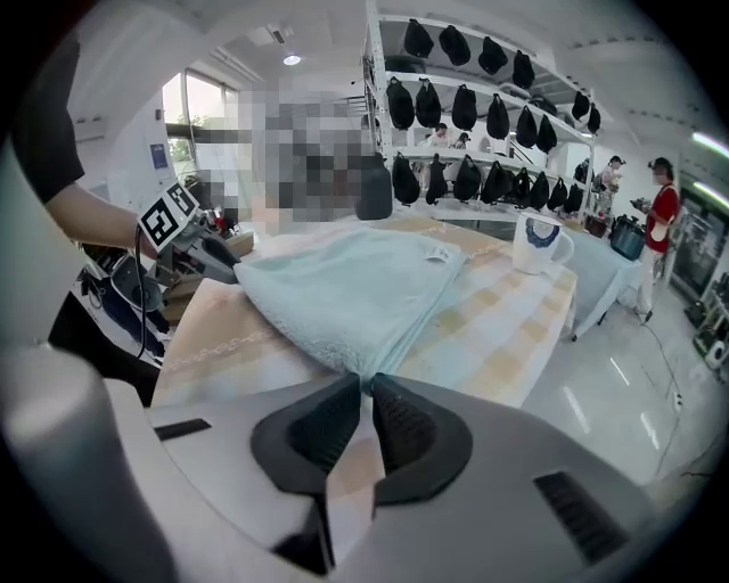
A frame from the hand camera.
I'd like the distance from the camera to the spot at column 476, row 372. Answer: 12.9 centimeters
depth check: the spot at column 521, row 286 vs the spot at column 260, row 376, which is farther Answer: The spot at column 521, row 286
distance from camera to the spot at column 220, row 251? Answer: 25.9 centimeters
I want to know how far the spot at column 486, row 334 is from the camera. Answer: 16.0 centimeters
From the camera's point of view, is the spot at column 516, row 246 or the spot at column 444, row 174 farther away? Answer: The spot at column 444, row 174
